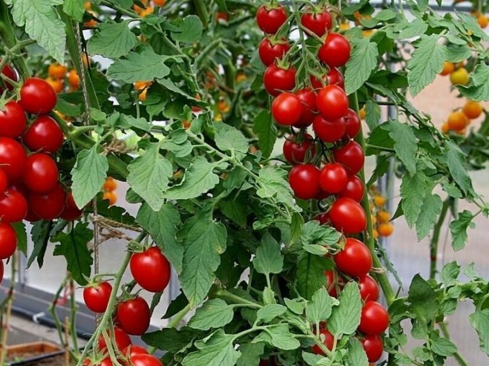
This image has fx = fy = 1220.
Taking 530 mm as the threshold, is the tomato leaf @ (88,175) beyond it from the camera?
Yes.
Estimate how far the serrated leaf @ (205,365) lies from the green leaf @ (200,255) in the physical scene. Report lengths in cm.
Roughly 8.3 cm.
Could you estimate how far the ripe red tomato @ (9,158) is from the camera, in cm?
Roughly 88.6 cm.
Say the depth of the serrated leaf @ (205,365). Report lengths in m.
Roughly 0.892 m.
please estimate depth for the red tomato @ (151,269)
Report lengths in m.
Roughly 0.930 m.
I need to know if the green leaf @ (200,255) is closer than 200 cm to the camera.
Yes.
